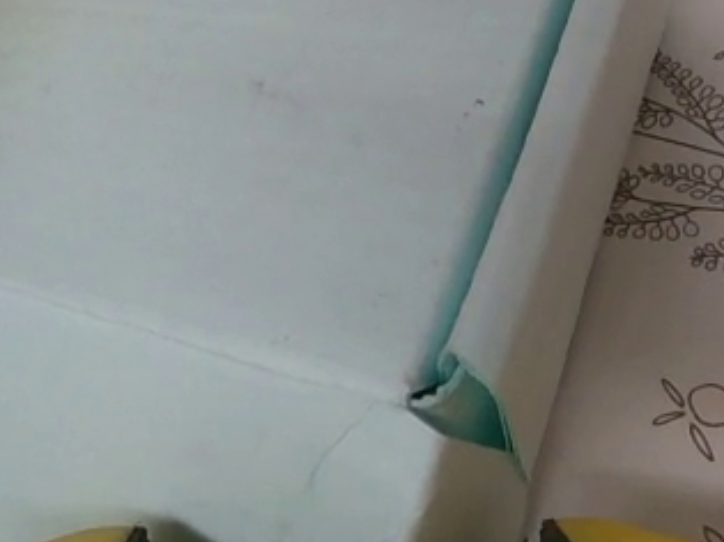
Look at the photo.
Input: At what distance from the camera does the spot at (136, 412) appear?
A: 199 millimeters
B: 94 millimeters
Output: B
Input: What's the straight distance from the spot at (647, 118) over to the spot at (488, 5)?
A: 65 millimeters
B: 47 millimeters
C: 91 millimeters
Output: B
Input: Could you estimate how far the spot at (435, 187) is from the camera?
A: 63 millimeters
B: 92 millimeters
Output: B
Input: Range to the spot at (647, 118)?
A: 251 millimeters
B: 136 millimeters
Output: B
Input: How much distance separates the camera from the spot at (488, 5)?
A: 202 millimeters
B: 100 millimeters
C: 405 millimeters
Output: B
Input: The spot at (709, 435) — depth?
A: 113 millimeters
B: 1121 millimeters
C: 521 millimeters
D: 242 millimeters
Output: A
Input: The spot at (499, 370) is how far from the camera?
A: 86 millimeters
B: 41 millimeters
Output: A
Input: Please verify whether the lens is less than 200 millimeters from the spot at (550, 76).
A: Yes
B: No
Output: A
